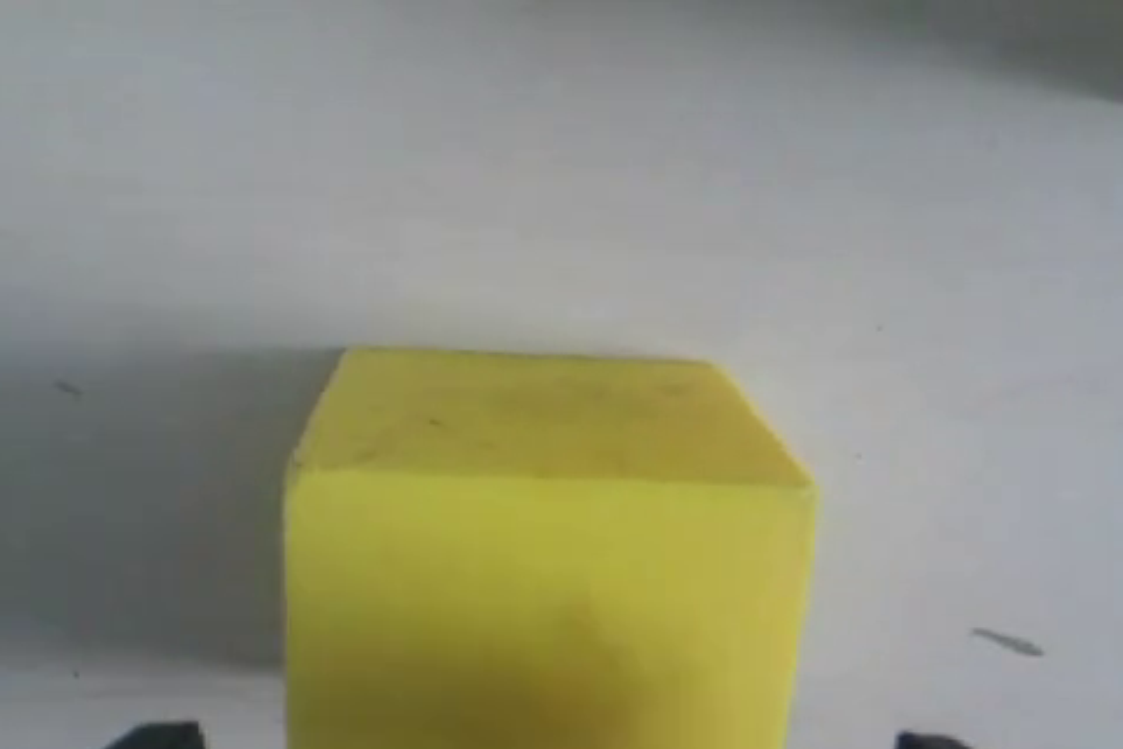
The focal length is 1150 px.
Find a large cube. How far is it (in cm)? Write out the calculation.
Position in the image: (545, 554)
Edges: (287, 633), (796, 636)
Size in the image = sqrt((796 - 287)^2 + (636 - 633)^2) = 509 px
Real size: about 5.7 cm
Distance from the camera = focal length * real size / size in the image = 1150 * 5.7 / 509 = 12.9 cm
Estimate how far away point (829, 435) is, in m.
0.187
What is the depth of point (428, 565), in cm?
12.6
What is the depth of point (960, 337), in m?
0.182
